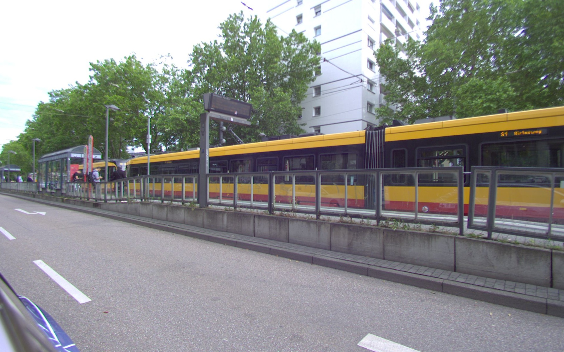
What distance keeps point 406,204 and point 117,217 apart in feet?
33.7

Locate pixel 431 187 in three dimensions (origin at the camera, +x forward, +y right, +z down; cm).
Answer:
(957, 504, 41)

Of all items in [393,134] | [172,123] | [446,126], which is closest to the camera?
[446,126]

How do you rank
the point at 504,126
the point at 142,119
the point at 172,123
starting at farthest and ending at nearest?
1. the point at 142,119
2. the point at 172,123
3. the point at 504,126

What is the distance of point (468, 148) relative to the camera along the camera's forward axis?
8.95 m

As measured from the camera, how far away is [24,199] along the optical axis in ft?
76.3

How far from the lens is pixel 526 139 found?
8175 millimetres

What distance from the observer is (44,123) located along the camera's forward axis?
55.3m

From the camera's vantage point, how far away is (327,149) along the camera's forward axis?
40.8 ft

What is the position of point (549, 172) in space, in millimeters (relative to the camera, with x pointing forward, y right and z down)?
(3545, 3284, -34)

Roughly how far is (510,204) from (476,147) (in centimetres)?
182

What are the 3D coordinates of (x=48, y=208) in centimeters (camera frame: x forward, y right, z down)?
(1605, -1255, 179)

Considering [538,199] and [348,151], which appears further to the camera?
[348,151]

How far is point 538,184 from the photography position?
783cm

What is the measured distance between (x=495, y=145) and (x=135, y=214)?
40.6ft

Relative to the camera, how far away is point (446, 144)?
938 cm

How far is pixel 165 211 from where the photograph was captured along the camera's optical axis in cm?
932

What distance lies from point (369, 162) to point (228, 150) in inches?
327

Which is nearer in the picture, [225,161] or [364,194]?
[364,194]

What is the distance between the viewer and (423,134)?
986cm

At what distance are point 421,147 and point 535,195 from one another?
322 cm

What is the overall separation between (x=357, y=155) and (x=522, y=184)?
5019 millimetres

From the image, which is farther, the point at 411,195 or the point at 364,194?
the point at 364,194
